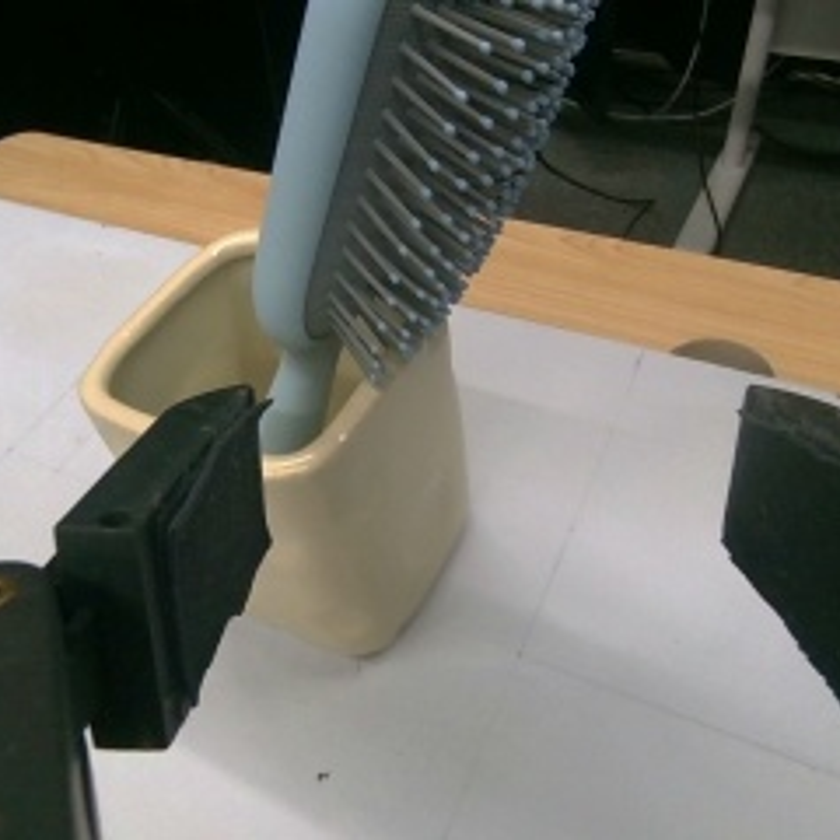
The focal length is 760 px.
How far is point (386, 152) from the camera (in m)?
0.140
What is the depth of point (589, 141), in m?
1.685
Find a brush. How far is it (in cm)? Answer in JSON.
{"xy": [428, 78], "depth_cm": 13.3}
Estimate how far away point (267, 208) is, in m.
0.151
